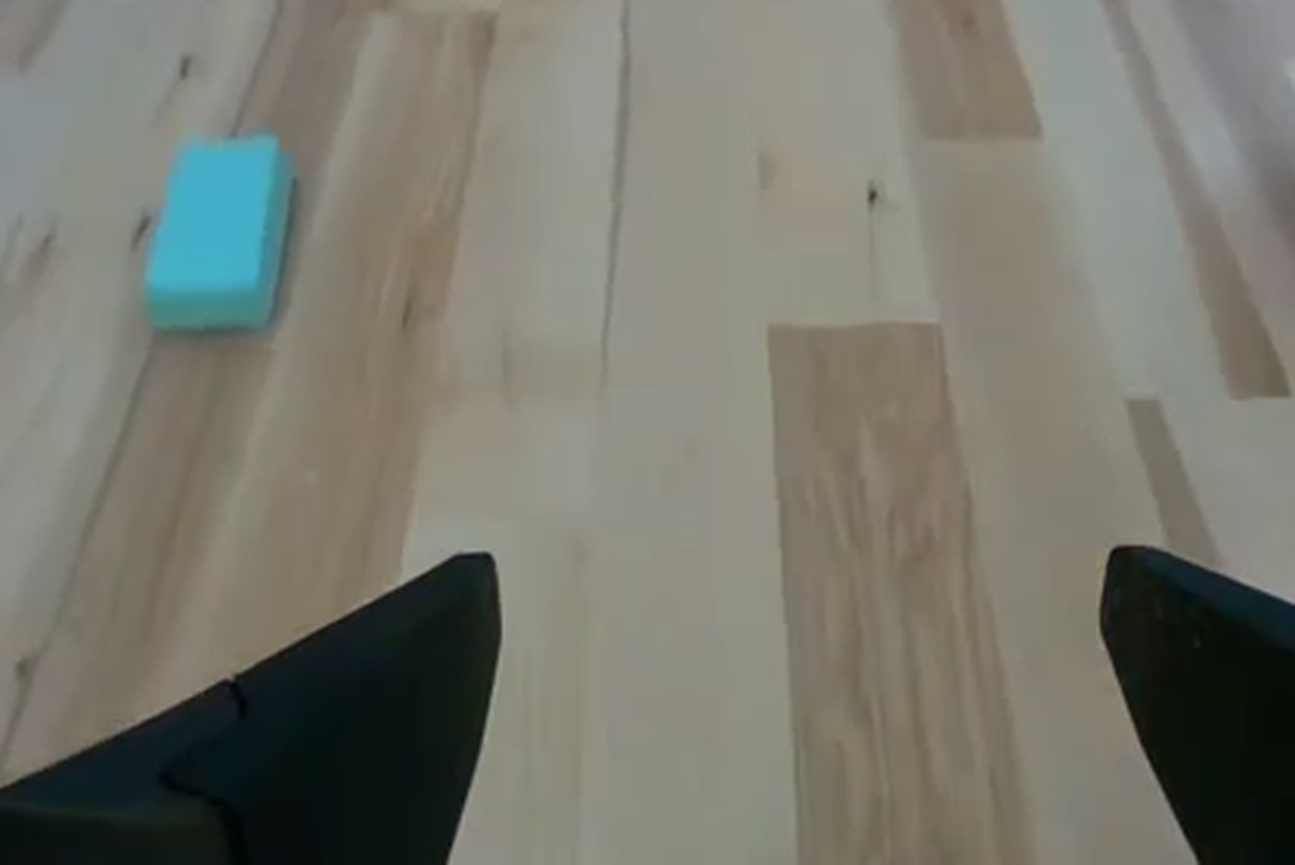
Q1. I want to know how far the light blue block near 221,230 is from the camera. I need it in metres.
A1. Roughly 0.269 m from the viewpoint.

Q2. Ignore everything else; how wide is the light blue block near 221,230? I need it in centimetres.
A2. Something like 3.2 cm.

